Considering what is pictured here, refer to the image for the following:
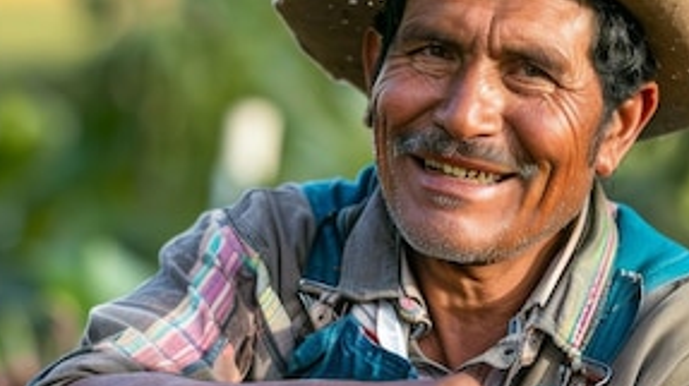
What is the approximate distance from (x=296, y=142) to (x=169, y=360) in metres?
5.87

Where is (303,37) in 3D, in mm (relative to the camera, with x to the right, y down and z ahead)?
(-75, -285, 3553)

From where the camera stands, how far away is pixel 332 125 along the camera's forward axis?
916 cm

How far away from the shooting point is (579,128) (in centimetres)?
302

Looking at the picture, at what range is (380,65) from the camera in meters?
3.23

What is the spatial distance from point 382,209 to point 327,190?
0.51 ft

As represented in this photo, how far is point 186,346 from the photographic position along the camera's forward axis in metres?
3.04

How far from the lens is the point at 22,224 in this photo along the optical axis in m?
9.49

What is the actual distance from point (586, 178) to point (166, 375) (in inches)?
29.4

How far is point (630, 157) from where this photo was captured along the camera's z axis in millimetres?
7921

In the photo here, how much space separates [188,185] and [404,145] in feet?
21.0

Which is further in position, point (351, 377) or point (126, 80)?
point (126, 80)

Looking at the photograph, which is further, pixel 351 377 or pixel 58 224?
pixel 58 224

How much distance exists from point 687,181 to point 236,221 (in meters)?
3.97

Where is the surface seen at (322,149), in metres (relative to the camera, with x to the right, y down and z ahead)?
(-0.10, -0.20, 8.84)

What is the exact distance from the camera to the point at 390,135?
3066mm

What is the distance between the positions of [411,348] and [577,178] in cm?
38

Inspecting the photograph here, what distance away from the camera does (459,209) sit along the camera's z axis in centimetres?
300

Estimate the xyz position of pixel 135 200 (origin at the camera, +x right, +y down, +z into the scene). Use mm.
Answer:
(-1025, 34, 9474)

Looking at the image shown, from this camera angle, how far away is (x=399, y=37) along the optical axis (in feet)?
10.1

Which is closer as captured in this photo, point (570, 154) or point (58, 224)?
point (570, 154)
